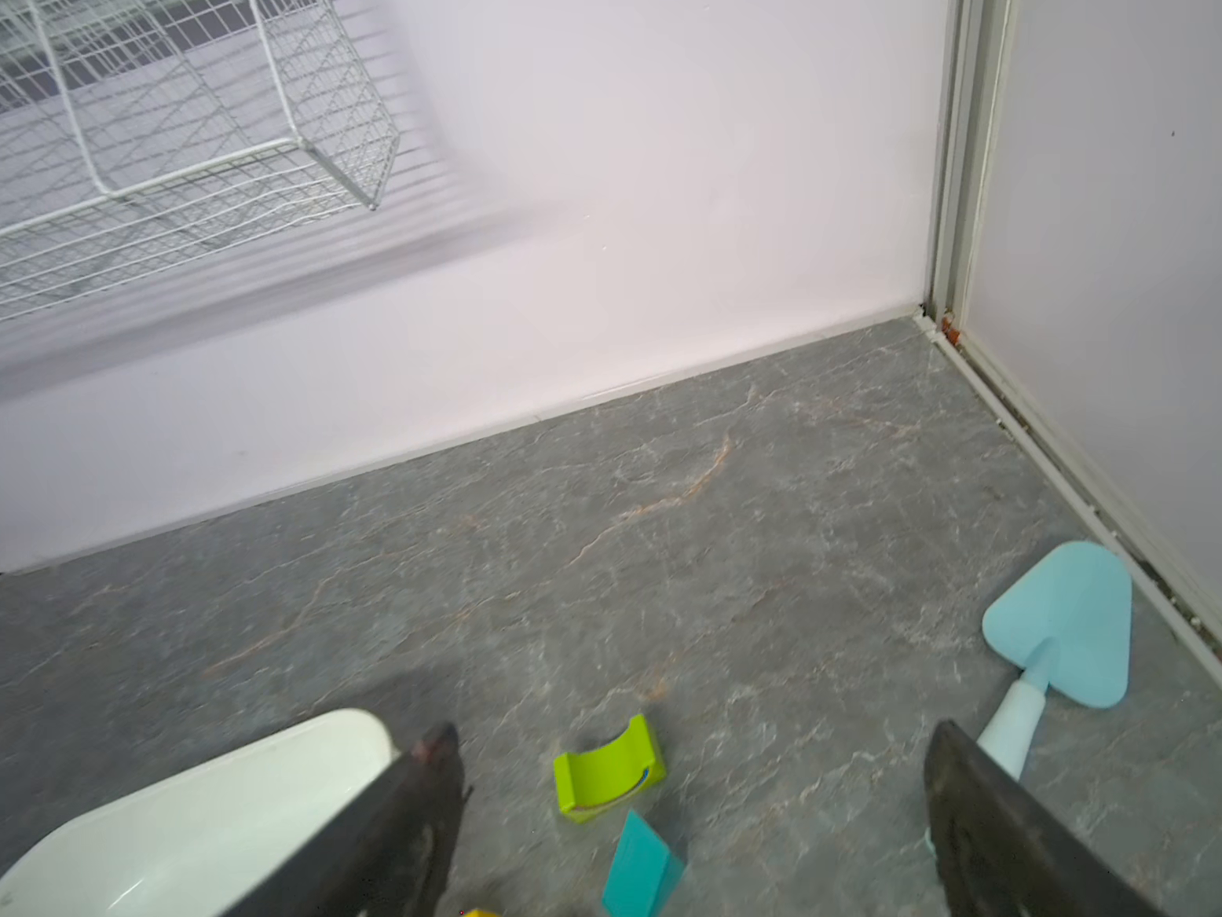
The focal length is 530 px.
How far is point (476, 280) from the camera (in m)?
0.494
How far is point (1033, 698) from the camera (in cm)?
29.3
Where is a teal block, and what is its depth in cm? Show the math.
Pixel: (639, 874)
Opposite edges: (611, 869), (673, 889)
Size in pixels = sqrt((673 - 611)**2 + (889 - 869)**2) = 65 px
Actual size ~ 3.3 cm
Depth = focal length * actual size / size in pixels = 530 * 3.3 / 65 = 26.9 cm
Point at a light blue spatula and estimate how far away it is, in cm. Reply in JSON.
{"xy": [1063, 627], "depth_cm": 31.6}
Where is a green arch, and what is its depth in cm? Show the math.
Pixel: (608, 774)
Opposite edges: (557, 797), (657, 744)
Size in pixels = sqrt((657 - 557)**2 + (797 - 744)**2) = 113 px
Actual size ~ 6.1 cm
Depth = focal length * actual size / size in pixels = 530 * 6.1 / 113 = 28.6 cm
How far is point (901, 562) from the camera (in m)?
0.382
